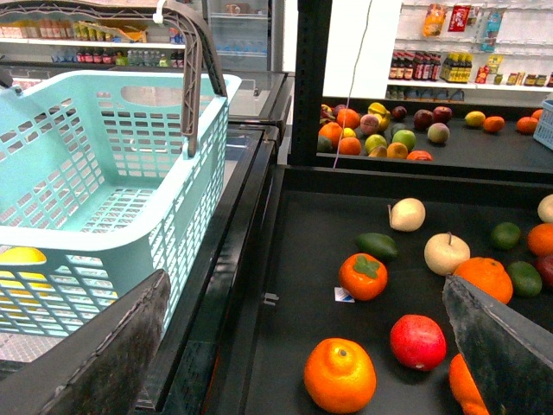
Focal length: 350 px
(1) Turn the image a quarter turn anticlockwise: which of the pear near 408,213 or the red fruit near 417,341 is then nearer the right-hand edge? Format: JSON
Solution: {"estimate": "the red fruit"}
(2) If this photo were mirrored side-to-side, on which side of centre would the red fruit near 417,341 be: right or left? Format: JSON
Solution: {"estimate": "left"}
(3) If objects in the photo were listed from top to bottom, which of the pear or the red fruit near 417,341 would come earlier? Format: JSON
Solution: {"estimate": "the pear"}
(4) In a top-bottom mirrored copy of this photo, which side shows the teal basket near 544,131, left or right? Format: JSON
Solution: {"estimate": "right"}
